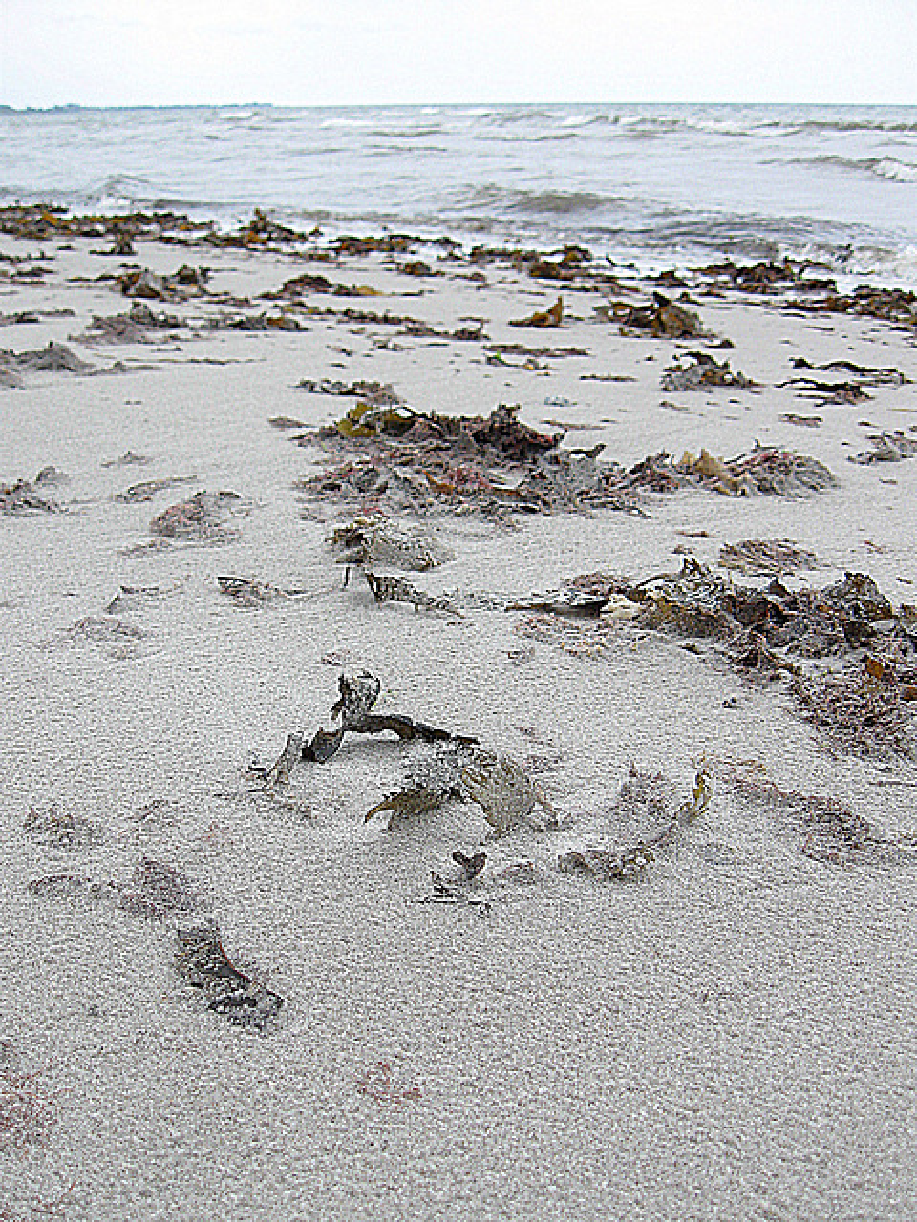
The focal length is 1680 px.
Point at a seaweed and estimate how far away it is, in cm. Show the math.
Pixel: (356, 722)
Edge pixels: (249, 768), (476, 739)
Span in pixels = √((476 − 249)² + (768 − 739)²) = 229 px
Actual span ≈ 24.0 cm
Distance = focal length × actual span / span in pixels = 1680 × 24.0 / 229 = 176.1 cm
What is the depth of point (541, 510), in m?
2.425
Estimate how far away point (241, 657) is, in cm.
191.2
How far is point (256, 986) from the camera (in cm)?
147.4
